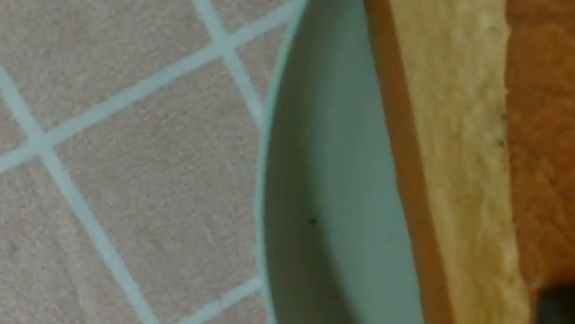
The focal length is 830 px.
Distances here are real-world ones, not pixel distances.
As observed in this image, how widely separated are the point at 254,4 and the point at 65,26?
0.037 metres

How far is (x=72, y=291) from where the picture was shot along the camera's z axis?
0.548 feet

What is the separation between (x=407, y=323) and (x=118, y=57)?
80 millimetres

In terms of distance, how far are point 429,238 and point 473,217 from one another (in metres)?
0.011

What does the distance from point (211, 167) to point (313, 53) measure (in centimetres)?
3.4

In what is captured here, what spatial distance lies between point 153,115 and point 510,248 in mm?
73

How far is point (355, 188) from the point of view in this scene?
16.5 centimetres

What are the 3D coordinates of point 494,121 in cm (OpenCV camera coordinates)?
(3.3, -0.6, 13.3)

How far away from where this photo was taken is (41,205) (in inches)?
6.36

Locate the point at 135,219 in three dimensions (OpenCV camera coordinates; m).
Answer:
(-0.031, 0.012, 0.168)

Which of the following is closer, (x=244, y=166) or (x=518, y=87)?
(x=518, y=87)

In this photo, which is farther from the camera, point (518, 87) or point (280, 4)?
point (280, 4)

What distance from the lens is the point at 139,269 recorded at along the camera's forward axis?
0.170 m

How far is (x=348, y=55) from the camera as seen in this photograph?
0.157 meters

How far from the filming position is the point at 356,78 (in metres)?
0.158

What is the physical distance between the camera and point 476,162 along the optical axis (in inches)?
5.29

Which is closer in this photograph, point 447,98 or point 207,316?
point 447,98

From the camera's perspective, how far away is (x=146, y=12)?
0.159 meters

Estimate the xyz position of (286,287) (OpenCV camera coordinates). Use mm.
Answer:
(0, 24, 157)

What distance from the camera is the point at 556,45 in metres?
0.114
